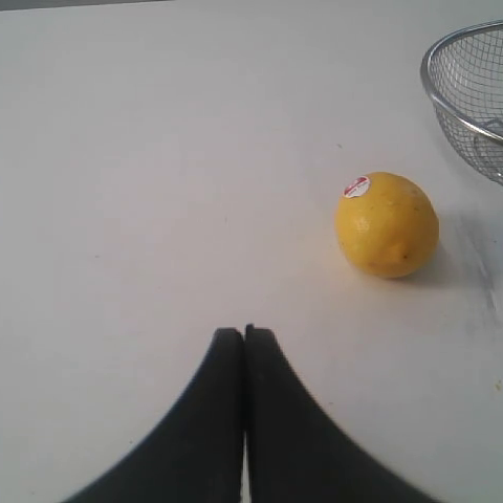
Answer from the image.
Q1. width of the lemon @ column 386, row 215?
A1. Approximately 5.4 centimeters.

